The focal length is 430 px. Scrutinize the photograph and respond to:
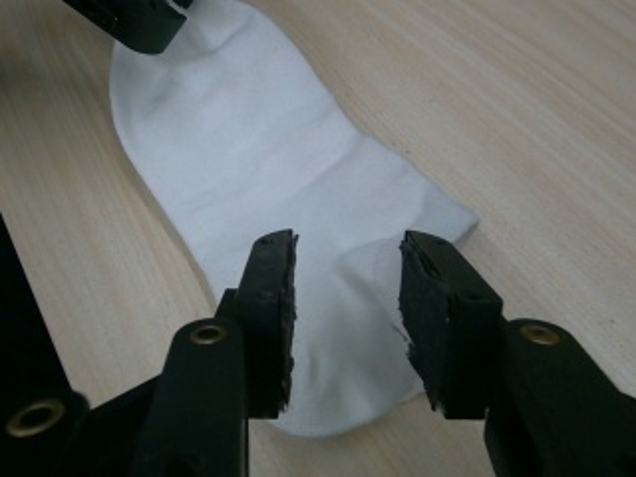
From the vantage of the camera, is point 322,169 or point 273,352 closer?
point 273,352

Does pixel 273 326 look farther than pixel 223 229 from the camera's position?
No

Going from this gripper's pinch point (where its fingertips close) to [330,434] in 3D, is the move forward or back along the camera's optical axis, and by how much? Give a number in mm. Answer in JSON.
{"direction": "forward", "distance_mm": 22}

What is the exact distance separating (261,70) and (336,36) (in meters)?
0.04

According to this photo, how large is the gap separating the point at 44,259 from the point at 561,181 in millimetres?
203

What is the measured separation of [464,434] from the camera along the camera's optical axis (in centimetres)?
13.3

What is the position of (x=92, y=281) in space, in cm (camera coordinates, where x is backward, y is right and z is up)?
(-16.7, -8.8, -1.7)

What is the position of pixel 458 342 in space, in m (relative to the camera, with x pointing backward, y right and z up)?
(-0.073, 0.024, -0.018)

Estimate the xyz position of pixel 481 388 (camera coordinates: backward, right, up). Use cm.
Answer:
(-7.6, 2.9, -2.6)

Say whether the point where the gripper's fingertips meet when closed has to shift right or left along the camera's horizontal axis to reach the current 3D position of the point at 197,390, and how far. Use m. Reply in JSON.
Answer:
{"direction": "left", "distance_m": 0.023}

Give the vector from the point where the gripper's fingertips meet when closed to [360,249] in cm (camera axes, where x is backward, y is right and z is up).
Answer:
(-3.4, 0.7, 0.3)

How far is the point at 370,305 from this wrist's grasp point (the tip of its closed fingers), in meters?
0.03

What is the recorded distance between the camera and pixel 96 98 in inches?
7.89

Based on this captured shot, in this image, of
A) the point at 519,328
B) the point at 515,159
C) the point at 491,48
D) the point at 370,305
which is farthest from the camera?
the point at 491,48

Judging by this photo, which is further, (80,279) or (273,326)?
(80,279)

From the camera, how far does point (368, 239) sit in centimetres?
14.9

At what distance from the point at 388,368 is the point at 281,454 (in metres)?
0.04

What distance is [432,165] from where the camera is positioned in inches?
6.60

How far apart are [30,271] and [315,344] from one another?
121mm

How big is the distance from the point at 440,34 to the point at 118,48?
14.9cm

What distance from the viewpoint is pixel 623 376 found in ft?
0.44

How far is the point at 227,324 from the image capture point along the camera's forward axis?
72mm

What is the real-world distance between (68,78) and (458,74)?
18.3cm

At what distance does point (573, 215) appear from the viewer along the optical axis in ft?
0.51

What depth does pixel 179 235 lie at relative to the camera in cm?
17.0

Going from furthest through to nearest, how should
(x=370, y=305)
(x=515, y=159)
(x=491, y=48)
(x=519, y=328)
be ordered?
1. (x=491, y=48)
2. (x=515, y=159)
3. (x=370, y=305)
4. (x=519, y=328)

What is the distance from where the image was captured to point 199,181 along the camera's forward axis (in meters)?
0.17
